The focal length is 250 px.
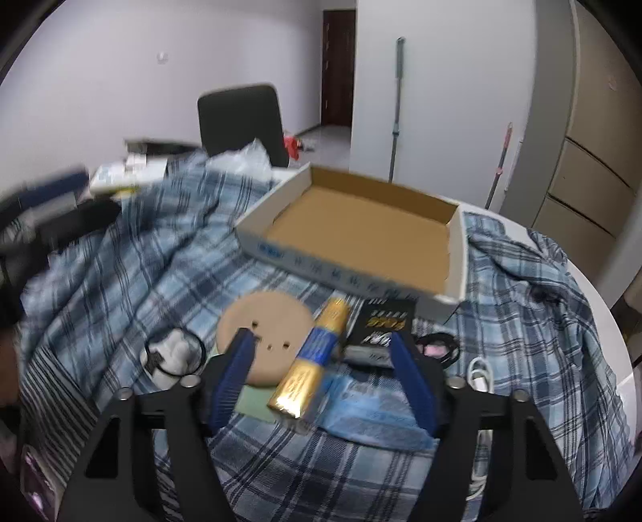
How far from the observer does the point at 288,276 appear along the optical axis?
26.3 cm

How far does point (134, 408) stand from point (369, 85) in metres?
1.43

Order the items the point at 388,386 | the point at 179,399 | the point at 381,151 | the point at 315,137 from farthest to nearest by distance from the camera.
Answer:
1. the point at 315,137
2. the point at 381,151
3. the point at 388,386
4. the point at 179,399

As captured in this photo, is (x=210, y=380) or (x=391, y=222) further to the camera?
(x=391, y=222)

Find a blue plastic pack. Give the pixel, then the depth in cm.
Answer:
(373,405), 14.0 cm

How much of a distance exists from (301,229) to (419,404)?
26.6 centimetres

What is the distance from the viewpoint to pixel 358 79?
1010 mm

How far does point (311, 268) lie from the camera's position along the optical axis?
241mm

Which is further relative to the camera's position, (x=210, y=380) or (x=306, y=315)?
(x=306, y=315)

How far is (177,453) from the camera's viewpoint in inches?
1.62

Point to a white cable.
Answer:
(481,373)

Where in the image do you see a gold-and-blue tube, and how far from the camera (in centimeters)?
[317, 357], 13.7 centimeters

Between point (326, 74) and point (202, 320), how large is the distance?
4219 mm

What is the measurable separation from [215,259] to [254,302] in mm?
101

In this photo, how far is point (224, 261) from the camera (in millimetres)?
269

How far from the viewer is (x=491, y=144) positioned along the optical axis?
3.075 feet

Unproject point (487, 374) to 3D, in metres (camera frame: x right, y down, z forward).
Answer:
(0.150, 0.095, 0.168)

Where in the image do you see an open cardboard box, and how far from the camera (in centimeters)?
(361, 237), 30.5 centimeters

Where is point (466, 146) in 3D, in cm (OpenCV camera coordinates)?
(77.3, -64.1, 101.5)

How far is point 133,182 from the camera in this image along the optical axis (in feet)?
1.16

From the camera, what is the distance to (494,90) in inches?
29.12

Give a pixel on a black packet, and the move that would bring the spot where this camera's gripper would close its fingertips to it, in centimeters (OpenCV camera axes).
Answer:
(381, 325), offset (4.6, 0.7, 5.2)
